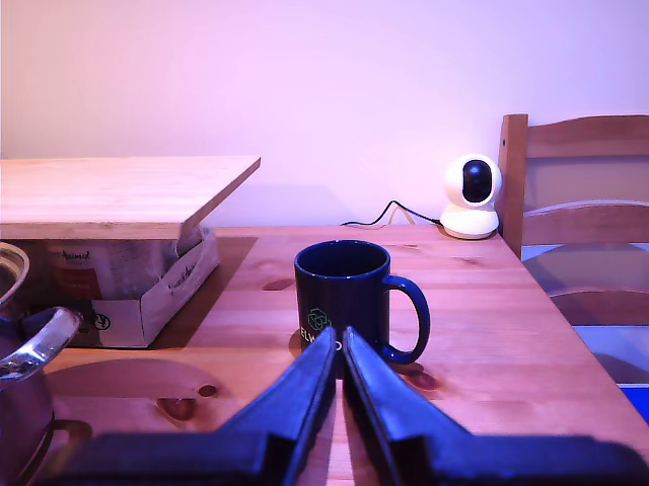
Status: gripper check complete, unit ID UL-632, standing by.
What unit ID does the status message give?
UL-632

Not the pixel distance, the real one: how far is the loop handle at x=35, y=345 from the spot at x=113, y=193? No need to be exact. Don't use digits.
Twenty-two centimetres

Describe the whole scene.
A dark blue mug stands on a knotty wooden table in front of a black two-fingered gripper. On the left are a shiny metal vessel and a cardboard box with a wooden board above it, while a white camera and a wooden chair are on the right. A plain pale wall fills the background.

how far apart the dark blue Elwood mug at x=350, y=294 and the spot at x=169, y=223
No need to be exact. Don't use digits.
Sixteen centimetres

In this image, is the chair at x=580, y=225 over 36 centimetres away from the camera? Reply YES or NO.
YES

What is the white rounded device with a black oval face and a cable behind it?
A small indoor camera

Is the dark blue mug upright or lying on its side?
Upright

What depth does the camera see the spot at x=425, y=207 at? No need to be exact. Don't use digits.
Seventy-five centimetres

